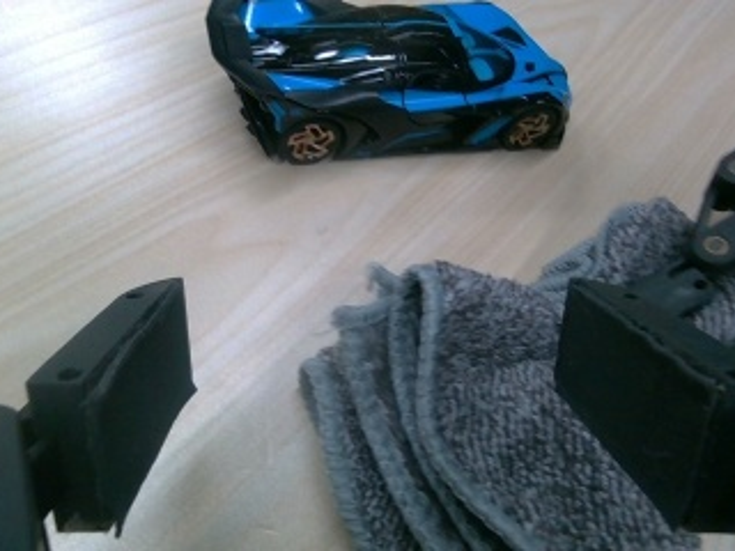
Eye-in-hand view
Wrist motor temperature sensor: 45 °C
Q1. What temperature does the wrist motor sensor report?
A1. 45 °C

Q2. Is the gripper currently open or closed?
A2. The gripper is open.

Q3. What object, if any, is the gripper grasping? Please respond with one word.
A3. Nothing

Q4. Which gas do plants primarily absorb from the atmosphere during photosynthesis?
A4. Carbon dioxide

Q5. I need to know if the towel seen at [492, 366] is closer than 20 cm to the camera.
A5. yes

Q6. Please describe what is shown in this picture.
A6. A robotic gripper with dark jaws is positioned above a light wooden surface on which lie a folded grey towel and a blue and black toy car.

